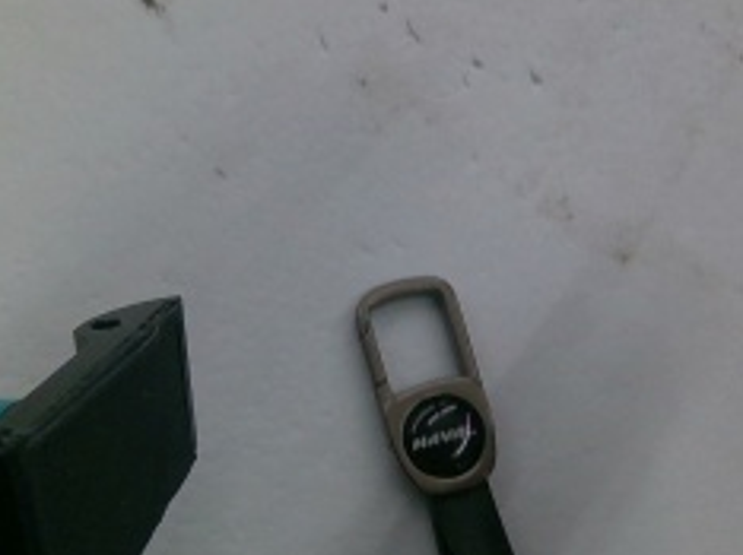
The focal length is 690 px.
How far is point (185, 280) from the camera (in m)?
0.141
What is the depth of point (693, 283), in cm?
15.4
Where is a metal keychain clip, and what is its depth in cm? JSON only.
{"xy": [439, 413], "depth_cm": 13.3}
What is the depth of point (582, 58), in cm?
16.3
